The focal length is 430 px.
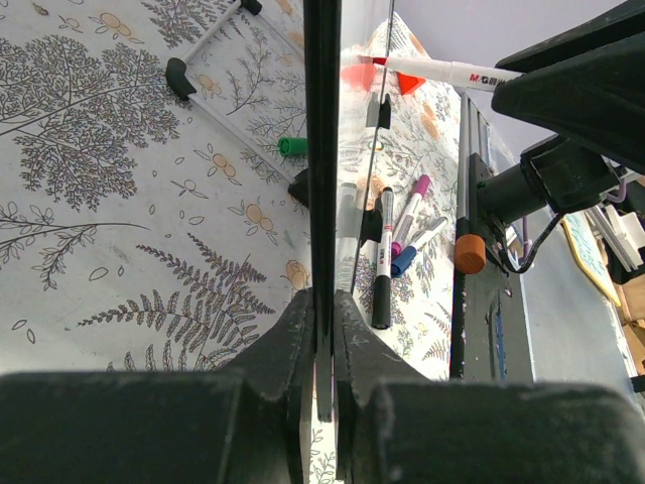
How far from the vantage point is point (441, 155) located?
0.543 m

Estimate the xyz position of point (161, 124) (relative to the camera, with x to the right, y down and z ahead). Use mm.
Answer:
(-87, -63, 234)

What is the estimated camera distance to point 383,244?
0.329m

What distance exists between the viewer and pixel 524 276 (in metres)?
0.553

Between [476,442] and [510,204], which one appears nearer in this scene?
[476,442]

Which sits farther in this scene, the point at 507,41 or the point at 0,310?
the point at 507,41

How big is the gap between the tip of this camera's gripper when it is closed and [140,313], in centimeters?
8.2

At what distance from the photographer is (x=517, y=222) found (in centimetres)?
62.3

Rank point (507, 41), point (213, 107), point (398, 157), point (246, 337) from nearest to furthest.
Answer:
point (246, 337)
point (213, 107)
point (398, 157)
point (507, 41)

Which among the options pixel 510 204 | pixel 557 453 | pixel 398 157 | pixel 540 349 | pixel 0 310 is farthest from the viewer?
pixel 510 204

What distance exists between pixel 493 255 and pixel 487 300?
69 mm

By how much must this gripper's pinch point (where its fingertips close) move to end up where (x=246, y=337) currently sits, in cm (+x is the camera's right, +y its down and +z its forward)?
(-3.7, 2.6, 6.2)

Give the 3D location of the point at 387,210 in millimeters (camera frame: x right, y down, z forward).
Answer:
(54, -27, 363)

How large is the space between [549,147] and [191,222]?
0.416 m

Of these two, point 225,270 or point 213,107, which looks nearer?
point 225,270

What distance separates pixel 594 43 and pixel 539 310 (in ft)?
1.420

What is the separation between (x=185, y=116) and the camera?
0.250 meters

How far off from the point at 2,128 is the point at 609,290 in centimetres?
100.7

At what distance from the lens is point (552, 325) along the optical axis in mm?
554

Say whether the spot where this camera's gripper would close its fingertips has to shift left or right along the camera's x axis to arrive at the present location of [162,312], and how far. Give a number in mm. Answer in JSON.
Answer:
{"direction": "left", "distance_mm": 69}

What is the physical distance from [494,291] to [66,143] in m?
0.412

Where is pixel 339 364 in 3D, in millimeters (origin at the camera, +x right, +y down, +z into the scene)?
(3, 24, 85)

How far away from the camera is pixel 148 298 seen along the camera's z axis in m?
0.185

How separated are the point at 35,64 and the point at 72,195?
68mm

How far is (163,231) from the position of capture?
0.205m

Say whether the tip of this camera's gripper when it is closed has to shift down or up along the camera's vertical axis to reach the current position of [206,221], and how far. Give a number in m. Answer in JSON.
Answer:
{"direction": "up", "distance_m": 0.031}

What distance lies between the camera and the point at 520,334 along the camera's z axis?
1.508 ft
